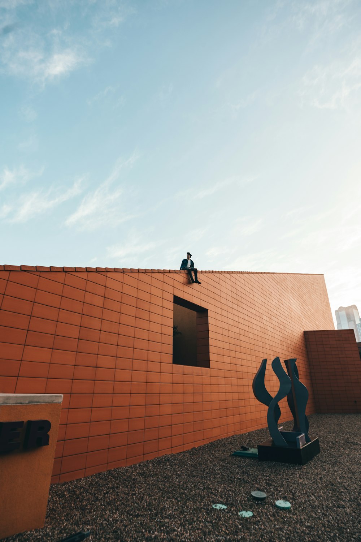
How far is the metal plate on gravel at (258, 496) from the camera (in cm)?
379.1
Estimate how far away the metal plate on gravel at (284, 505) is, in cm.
353.6
